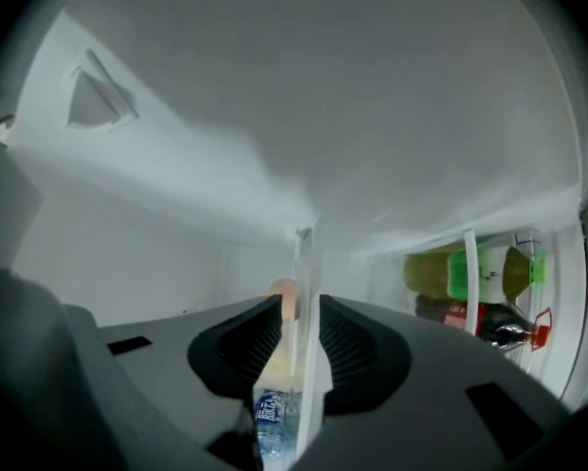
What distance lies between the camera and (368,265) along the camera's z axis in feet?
1.273

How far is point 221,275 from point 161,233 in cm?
21.0

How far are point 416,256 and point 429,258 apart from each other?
3.6 centimetres

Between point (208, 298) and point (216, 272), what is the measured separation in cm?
6.6

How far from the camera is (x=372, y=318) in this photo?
6.9cm

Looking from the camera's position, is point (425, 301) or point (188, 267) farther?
point (425, 301)

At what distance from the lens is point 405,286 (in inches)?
12.96

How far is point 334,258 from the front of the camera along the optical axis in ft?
1.279

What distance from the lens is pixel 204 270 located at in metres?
0.304

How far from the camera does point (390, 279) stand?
0.362 m

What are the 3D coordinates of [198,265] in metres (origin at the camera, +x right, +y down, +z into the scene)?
(-0.192, 0.062, 0.282)

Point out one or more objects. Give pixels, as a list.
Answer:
- egg (283, 294)

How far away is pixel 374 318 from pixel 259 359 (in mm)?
74

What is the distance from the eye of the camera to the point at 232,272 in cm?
37.5

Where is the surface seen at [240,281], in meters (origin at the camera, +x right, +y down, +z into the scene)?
(-0.135, 0.117, 0.371)

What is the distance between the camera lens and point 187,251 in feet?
0.807

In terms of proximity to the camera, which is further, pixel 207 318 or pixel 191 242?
pixel 191 242

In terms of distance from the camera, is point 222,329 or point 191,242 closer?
point 222,329
